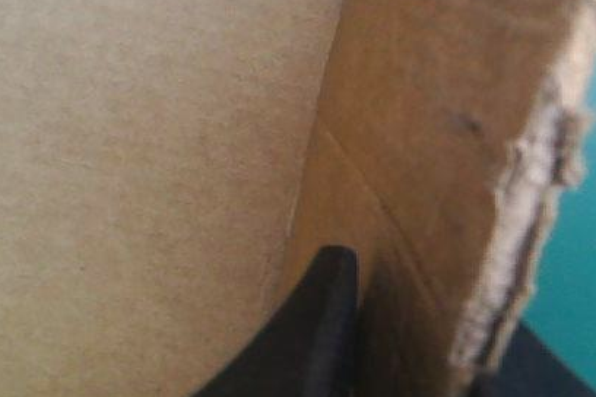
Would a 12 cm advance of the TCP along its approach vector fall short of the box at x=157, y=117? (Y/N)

N.

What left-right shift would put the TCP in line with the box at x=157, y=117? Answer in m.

left by 0.056

